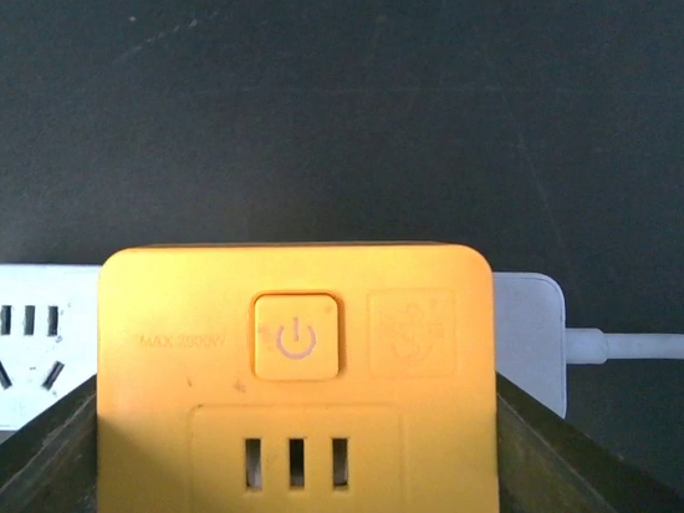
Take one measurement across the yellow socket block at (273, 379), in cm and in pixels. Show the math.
Real size ≈ 5.9 cm
Edges: (98, 379), (494, 379)
Size in pixels = 494 - 98 = 396 px
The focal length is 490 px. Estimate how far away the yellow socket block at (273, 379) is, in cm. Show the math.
Depth = focal length * real size / size in pixels = 490 * 5.9 / 396 = 7.3 cm
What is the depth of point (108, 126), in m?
0.168
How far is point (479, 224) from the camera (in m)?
0.163
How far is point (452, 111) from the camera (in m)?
0.169
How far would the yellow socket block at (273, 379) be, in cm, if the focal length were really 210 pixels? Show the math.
Depth = focal length * real size / size in pixels = 210 * 5.9 / 396 = 3.1 cm
